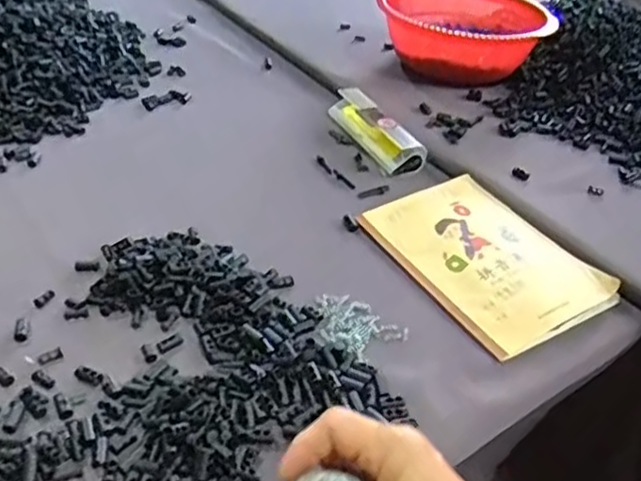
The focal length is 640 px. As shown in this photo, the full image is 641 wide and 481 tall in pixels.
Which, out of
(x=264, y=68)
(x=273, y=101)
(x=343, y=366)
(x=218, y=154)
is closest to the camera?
(x=343, y=366)

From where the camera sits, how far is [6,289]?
54.6 centimetres

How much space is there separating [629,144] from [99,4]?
0.87 meters

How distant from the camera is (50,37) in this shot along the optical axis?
2.793ft

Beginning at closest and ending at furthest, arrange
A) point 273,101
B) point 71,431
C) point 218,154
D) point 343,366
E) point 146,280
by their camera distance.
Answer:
point 71,431 → point 343,366 → point 146,280 → point 218,154 → point 273,101

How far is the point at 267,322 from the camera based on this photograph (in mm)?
512

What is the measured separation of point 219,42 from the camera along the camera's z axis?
101.2 centimetres

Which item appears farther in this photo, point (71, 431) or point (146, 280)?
point (146, 280)

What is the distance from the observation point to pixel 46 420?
17.46 inches

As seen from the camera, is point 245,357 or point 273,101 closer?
point 245,357

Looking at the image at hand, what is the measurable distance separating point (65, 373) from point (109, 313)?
0.06 metres

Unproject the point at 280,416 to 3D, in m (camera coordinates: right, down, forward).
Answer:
(-0.026, 0.120, 0.447)

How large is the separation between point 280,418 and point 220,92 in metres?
0.55

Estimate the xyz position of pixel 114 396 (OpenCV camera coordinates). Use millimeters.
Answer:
(-141, 107, 458)

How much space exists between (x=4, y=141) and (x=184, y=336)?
0.37 m

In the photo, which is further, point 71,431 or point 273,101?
point 273,101

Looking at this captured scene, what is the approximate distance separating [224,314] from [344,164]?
27.4cm

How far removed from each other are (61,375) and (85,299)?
0.257 ft

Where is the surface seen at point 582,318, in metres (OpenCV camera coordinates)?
(0.224, 0.067, 0.537)

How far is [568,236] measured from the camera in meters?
0.64

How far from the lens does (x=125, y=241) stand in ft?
1.91

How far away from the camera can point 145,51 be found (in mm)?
946

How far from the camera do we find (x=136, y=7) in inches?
43.36
